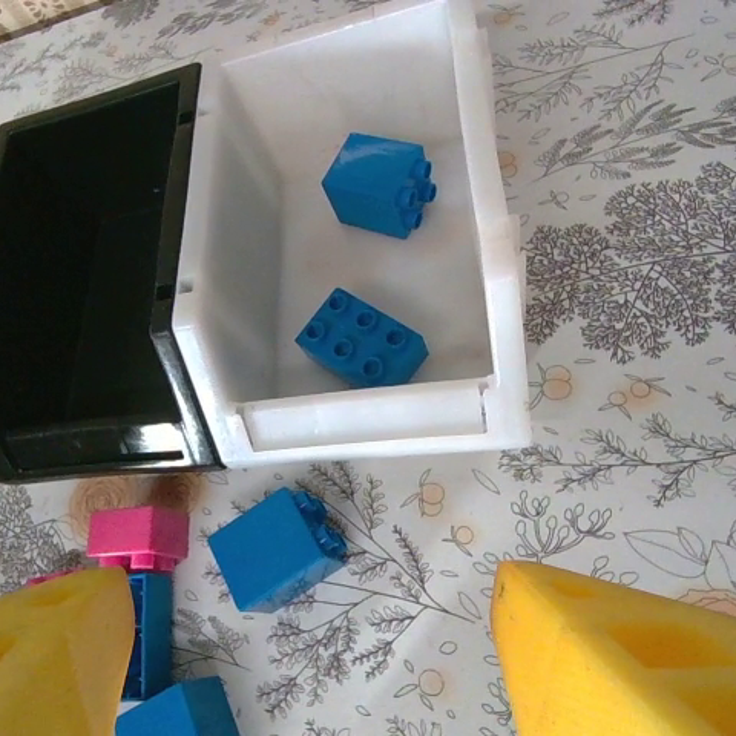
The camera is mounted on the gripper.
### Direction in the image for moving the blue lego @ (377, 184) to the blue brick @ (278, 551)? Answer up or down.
down

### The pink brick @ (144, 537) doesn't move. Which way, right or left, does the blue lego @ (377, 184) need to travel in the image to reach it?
left

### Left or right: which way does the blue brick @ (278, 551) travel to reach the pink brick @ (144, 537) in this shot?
left

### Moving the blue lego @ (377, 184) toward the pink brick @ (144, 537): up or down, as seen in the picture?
down

